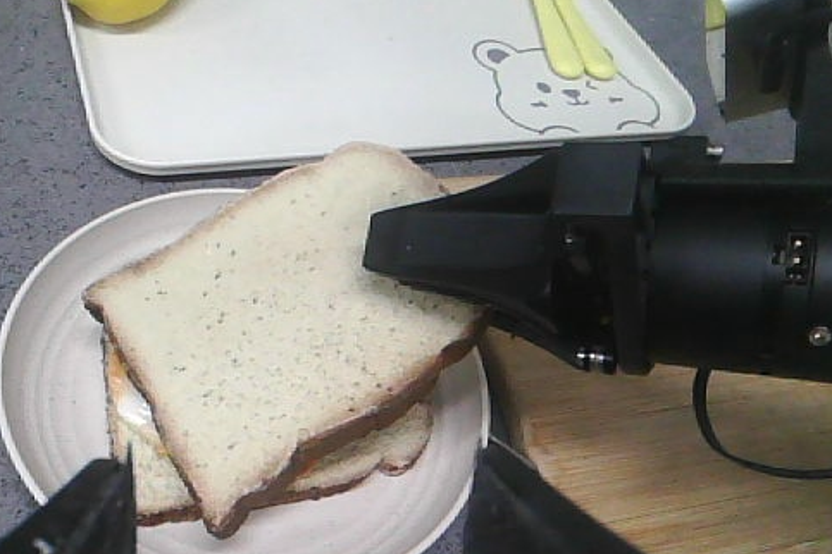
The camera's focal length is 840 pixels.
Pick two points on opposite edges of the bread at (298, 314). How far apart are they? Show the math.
Physical size ≈ 10.7 cm
Opposite edges: (232, 203), (367, 431)
Size in the image = √((367 − 232)² + (431 − 203)²) = 265 px
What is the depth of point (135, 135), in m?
0.445
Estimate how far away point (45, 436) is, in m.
0.322
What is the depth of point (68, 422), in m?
0.334
